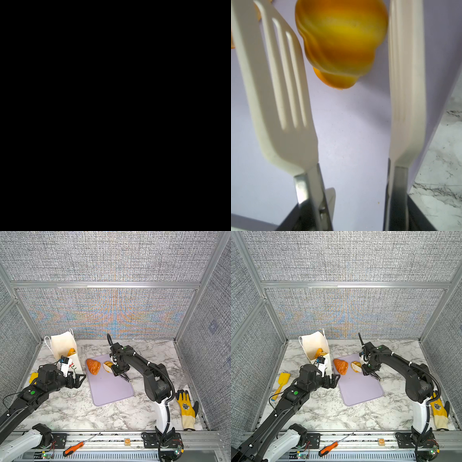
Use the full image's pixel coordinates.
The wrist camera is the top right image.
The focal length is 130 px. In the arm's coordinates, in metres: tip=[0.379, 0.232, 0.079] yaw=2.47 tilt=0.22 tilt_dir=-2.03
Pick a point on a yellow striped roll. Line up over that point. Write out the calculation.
Yellow striped roll: pixel (341, 41)
Going straight down, the gripper lands at: (358, 147)
Gap right in the picture ≈ -0.009 m
Gap up in the picture ≈ 0.092 m
Picture right, in the arm's axes = (cos(yaw), sin(yaw)) = (cos(2.47), sin(2.47)) = (-0.783, 0.622)
Picture up, in the arm's axes = (-sin(yaw), cos(yaw)) = (-0.622, -0.783)
Move = gap right × picture right + gap up × picture up = -0.009 × (-0.783, 0.622) + 0.092 × (-0.622, -0.783) = (-0.050, -0.078) m
New position = tip + move = (0.379, 0.232) + (-0.050, -0.078) = (0.329, 0.154) m
Length of the move = √((-0.050)² + (-0.078)²) = 0.093 m
Already lined up (within 0.02 m)? 0.093 ≥ 0.02, so no
